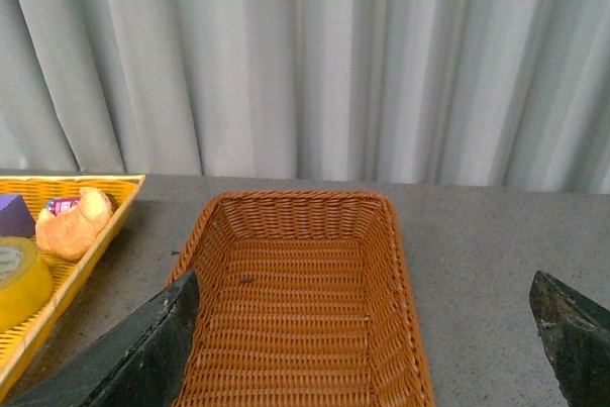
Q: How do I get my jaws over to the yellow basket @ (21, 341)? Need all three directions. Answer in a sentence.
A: Along the gripper's own axes, the yellow basket @ (21, 341) is offset from the fingertips by 266 mm to the left, 212 mm down and 153 mm forward.
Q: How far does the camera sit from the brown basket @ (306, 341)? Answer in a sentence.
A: From the lens, the brown basket @ (306, 341) is about 405 mm away.
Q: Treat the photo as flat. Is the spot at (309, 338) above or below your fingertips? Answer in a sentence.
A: In the photo, the spot at (309, 338) is below the fingertips.
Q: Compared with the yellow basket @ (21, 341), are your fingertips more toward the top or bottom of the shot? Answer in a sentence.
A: The fingertips are closer to the top edge than the yellow basket @ (21, 341).
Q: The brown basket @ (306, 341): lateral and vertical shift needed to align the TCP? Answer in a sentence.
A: Aligning the claw with the brown basket @ (306, 341) in the gripper's frame takes 26 mm to the left and 266 mm down.
